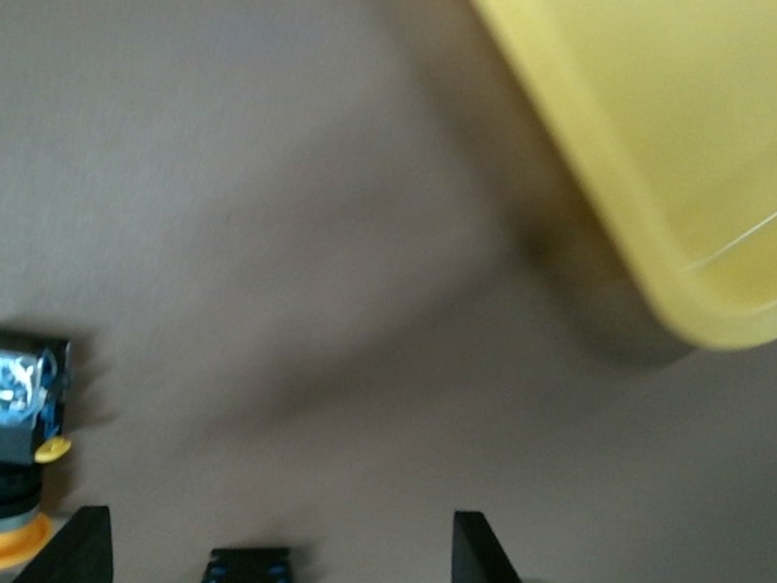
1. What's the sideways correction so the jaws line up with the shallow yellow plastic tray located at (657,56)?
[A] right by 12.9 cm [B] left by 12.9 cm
[A] right by 12.9 cm
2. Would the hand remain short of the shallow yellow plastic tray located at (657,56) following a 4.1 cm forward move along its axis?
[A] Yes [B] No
[A] Yes
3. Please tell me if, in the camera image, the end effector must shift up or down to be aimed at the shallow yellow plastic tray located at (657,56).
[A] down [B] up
[B] up
